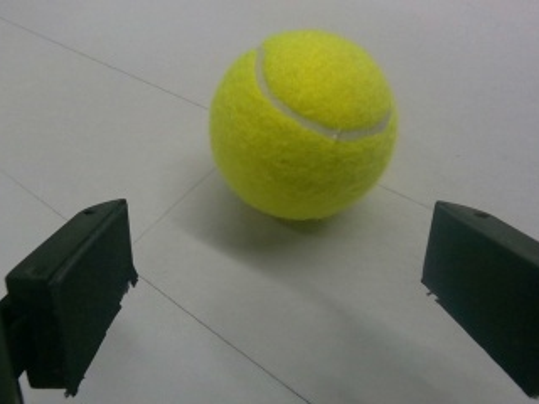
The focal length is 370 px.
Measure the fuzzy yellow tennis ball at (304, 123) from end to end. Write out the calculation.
Actual size ≈ 5.9 cm
Edge pixels: (220, 166), (386, 83)
Size in the image = √((386 − 220)² + (166 − 83)²) = 186 px
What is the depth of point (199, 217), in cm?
15.3
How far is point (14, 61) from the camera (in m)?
0.239
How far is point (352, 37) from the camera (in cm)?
24.8
